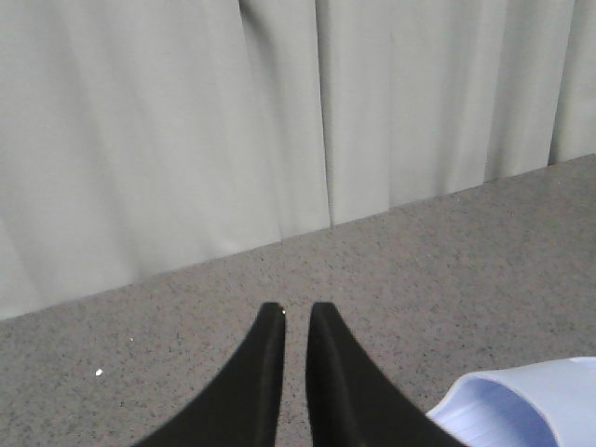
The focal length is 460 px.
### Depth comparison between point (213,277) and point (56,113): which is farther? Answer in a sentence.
For point (213,277) versus point (56,113), the deeper object is point (213,277).

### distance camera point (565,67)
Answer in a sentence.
Point (565,67) sits 0.687 metres from the camera.

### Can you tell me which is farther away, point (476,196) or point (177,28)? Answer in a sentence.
Between point (476,196) and point (177,28), the object deeper in the scene is point (476,196).

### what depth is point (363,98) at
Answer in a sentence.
Point (363,98) appears at a camera distance of 0.552 metres.

